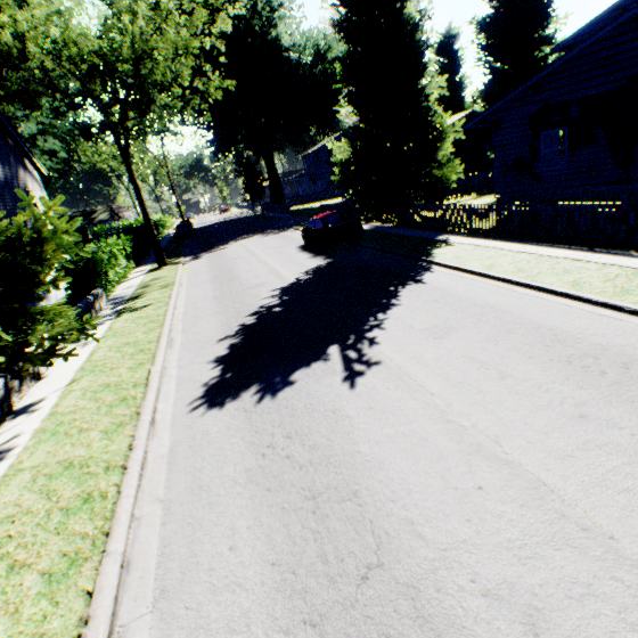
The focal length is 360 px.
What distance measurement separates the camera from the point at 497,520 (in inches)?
141

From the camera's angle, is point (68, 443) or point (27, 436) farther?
point (27, 436)

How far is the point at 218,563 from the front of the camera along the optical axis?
3808mm

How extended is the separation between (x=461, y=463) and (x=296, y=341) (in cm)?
494

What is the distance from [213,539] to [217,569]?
37 centimetres

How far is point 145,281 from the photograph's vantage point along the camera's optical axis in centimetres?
1957

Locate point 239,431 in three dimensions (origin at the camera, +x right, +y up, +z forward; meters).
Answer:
(-1.23, -1.75, 5.80)

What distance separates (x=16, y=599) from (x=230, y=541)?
211 centimetres

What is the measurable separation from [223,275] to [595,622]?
55.6ft

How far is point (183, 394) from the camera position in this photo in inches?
287

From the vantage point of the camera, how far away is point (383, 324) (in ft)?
27.8

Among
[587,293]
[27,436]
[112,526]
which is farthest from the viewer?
[587,293]

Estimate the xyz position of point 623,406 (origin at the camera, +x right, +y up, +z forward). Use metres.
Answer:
(3.89, -1.11, 4.59)

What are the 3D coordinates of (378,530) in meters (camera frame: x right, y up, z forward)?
(0.61, -2.14, 3.75)

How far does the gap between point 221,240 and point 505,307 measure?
28.1 meters

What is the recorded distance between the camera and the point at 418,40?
1645 centimetres

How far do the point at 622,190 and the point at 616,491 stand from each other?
49.0 feet

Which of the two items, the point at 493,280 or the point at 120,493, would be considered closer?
the point at 120,493

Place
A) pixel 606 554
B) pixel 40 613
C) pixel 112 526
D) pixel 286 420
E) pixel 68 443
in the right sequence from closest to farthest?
pixel 606 554
pixel 40 613
pixel 112 526
pixel 286 420
pixel 68 443

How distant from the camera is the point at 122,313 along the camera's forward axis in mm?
13979

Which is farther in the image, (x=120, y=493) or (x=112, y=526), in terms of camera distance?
(x=120, y=493)

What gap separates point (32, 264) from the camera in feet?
26.1

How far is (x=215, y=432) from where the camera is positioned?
19.4 feet
